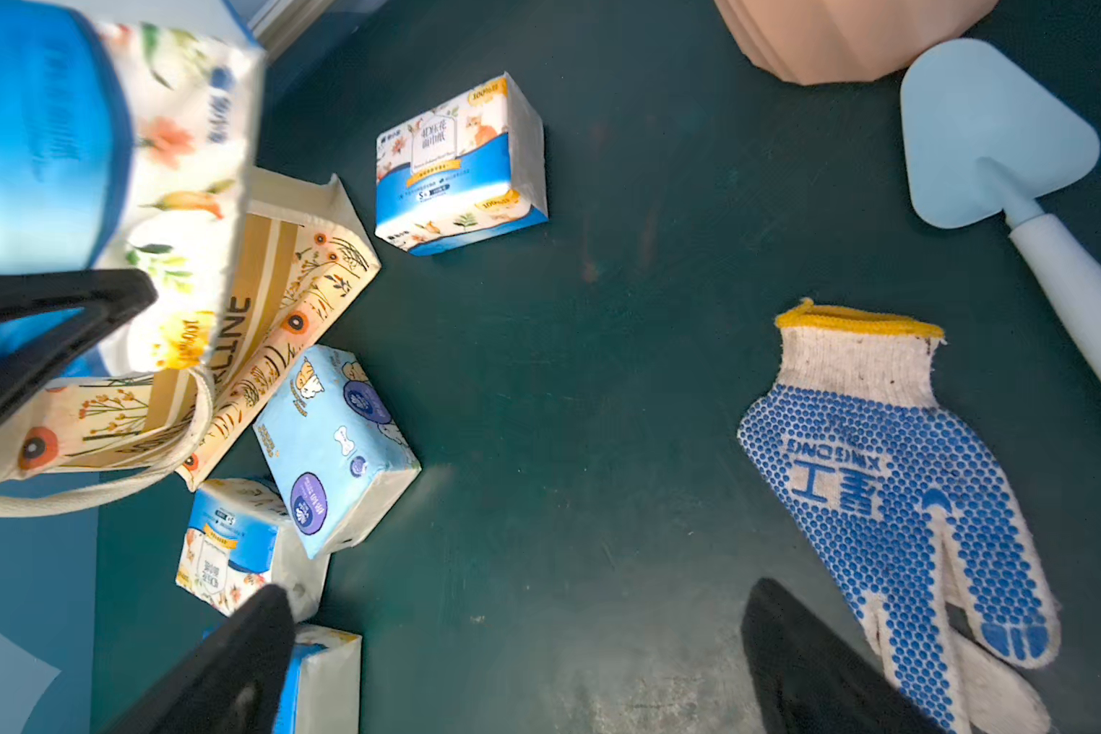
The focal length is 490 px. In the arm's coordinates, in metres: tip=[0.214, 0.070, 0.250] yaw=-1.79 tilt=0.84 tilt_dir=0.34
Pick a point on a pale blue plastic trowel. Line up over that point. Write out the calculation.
Pale blue plastic trowel: pixel (1000, 133)
Going straight down, the gripper lands at: (710, 514)
Error right in the image: about 0.156 m
Error up in the image: about 0.185 m
Image right, in the arm's axes = (cos(yaw), sin(yaw)) = (cos(-1.79), sin(-1.79)) = (-0.217, -0.976)
Image up, in the arm's axes = (-sin(yaw), cos(yaw)) = (0.976, -0.217)
Move = error right * image right + error up * image up = 0.156 * (-0.217, -0.976) + 0.185 * (0.976, -0.217) = (0.147, -0.192) m
Target = tip + move = (0.214, 0.070) + (0.147, -0.192) = (0.361, -0.122) m
Distance to move = sqrt(0.147^2 + (-0.192)^2) = 0.242 m
Already lined up (within 0.02 m)? 0.242 >= 0.02, so no
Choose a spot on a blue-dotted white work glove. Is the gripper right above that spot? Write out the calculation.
Blue-dotted white work glove: pixel (894, 485)
Going straight down, the gripper lands at: (710, 514)
Error right in the image: about 0.091 m
Error up in the image: about 0.019 m
Image right, in the arm's axes = (cos(yaw), sin(yaw)) = (cos(-1.79), sin(-1.79)) = (-0.217, -0.976)
Image up, in the arm's axes = (-sin(yaw), cos(yaw)) = (0.976, -0.217)
Move = error right * image right + error up * image up = 0.091 * (-0.217, -0.976) + 0.019 * (0.976, -0.217) = (-0.001, -0.093) m
Target = tip + move = (0.214, 0.070) + (-0.001, -0.093) = (0.213, -0.023) m
Distance to move = sqrt((-0.001)^2 + (-0.093)^2) = 0.093 m
Lined up (within 0.02 m)? 0.093 >= 0.02, so no
